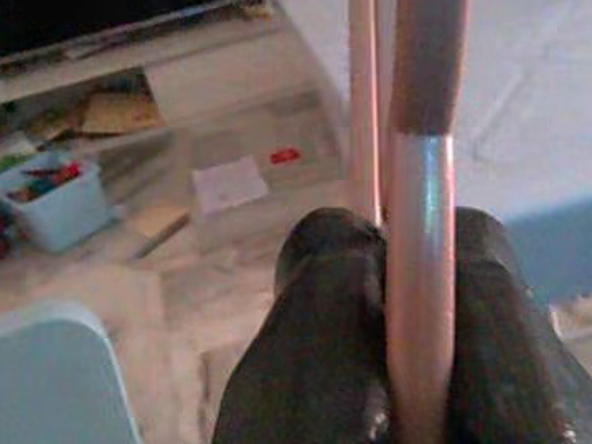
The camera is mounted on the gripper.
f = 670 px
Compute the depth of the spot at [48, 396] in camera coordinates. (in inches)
16.4 inches.
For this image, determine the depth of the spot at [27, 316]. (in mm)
412 millimetres.
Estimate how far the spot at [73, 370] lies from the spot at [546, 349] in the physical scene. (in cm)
39.9 centimetres.
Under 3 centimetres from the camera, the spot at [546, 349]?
No.
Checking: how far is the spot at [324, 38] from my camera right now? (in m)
0.490 metres.
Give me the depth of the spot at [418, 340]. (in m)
0.062 metres.
